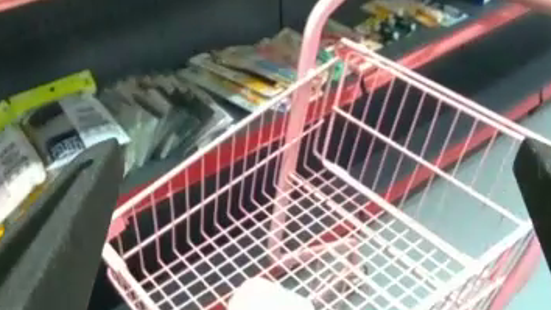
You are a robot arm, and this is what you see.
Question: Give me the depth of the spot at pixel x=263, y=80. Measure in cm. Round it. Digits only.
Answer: 112

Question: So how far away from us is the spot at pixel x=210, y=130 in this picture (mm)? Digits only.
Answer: 1000

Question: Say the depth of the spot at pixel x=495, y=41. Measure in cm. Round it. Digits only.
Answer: 189

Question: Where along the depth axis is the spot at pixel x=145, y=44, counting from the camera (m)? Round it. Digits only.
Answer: 1.12

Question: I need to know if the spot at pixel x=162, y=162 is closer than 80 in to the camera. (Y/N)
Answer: Y

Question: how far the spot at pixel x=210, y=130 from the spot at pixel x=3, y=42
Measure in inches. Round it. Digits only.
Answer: 16

